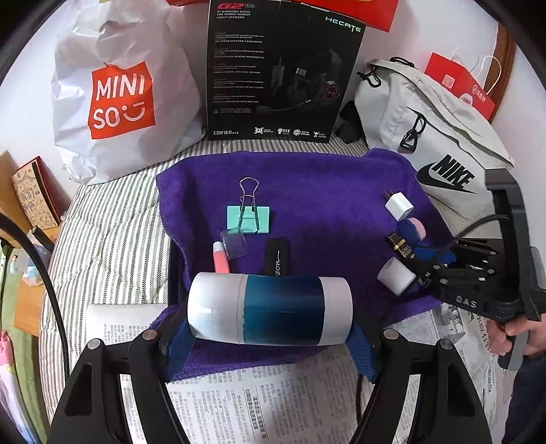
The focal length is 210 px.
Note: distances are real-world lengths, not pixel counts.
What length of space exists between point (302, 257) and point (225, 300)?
12.6 cm

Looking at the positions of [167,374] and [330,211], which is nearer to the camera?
[167,374]

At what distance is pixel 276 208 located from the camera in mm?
232

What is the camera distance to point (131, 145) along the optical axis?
0.649 ft

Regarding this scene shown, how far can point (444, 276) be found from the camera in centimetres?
14.0

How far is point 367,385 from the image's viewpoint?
140 mm

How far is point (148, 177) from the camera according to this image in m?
0.249

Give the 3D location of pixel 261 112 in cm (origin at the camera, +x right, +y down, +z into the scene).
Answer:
(-1.3, -18.7, 27.6)

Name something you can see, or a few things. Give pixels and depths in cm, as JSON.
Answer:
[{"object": "blue-and-white cylinder", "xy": [270, 309], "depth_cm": 8.6}]

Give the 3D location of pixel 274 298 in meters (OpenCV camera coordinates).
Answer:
(0.002, 0.027, 0.088)

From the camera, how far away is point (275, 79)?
23.1 centimetres

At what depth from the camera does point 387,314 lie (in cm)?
17.5

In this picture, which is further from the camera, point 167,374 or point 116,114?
point 116,114

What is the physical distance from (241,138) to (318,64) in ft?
0.562

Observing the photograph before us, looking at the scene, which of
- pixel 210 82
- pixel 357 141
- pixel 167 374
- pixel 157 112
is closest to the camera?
pixel 167 374

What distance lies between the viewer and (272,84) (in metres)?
0.238

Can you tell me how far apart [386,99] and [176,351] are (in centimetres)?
40.0

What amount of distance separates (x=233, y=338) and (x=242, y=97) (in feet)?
0.966
